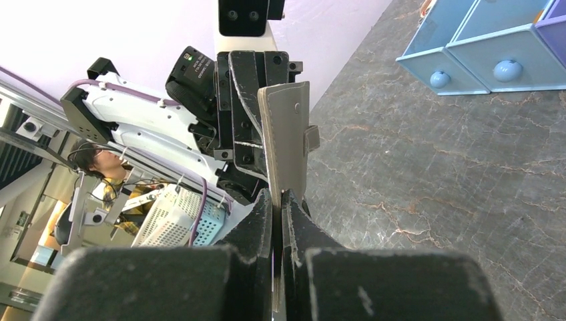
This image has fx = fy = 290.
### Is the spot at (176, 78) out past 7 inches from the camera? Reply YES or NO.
YES

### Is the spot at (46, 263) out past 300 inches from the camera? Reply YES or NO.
NO

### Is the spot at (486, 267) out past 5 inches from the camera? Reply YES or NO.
YES

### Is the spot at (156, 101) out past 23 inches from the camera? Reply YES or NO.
NO

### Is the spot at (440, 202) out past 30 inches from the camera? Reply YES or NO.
NO

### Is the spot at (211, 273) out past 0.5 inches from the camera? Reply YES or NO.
YES

